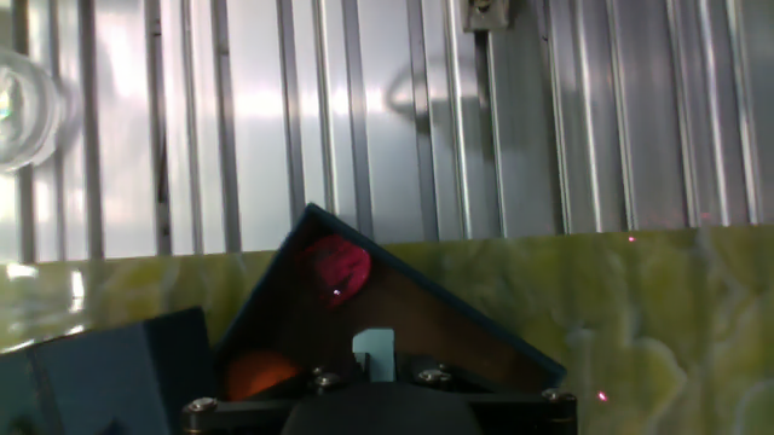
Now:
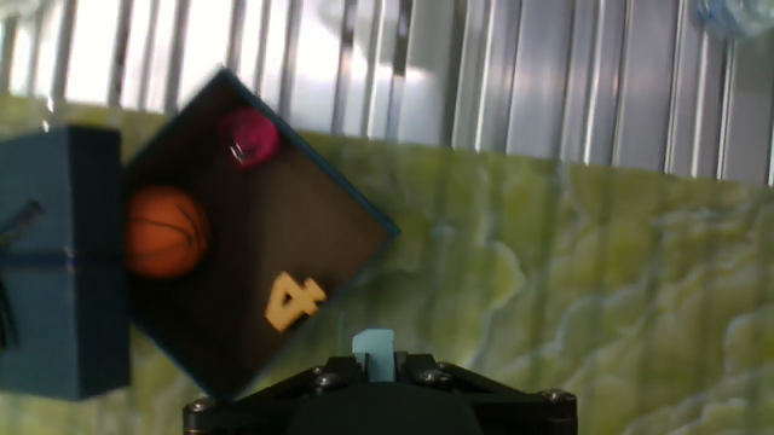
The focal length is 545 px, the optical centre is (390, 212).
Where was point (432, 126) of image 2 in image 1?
[541, 213]
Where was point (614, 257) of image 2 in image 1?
out of view
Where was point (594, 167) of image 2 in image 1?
[735, 227]
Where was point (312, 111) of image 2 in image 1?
[399, 220]
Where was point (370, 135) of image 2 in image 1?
[471, 236]
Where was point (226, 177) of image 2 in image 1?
[314, 318]
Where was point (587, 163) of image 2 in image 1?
[726, 225]
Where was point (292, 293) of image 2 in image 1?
out of view
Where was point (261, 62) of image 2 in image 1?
[330, 173]
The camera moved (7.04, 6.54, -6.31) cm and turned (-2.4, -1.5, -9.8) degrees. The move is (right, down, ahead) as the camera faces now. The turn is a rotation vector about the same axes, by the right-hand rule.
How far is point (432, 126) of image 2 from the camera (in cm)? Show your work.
Same point in image 1: (541, 213)
Lens distortion: small
With the camera's turn undone = (541, 213) rotated by (2.4, 1.5, 9.8) degrees = (556, 217)
Shift in x = 556 − 432 = 124 px
Pixels from centre = 556 − 390 = 166 px
Depth = (focal length × move right − pixels from centre × move ahead) / shift = (545 × 7.04 − 166 × (-6.31)) / 124 = (3836.8 − (-1047.46)) / 124 = 4884.26 / 124 = 39.4 cm
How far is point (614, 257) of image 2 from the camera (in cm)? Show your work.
Same point in image 1: out of view, so can't triangulate
Depth ≈ 39.3 cm
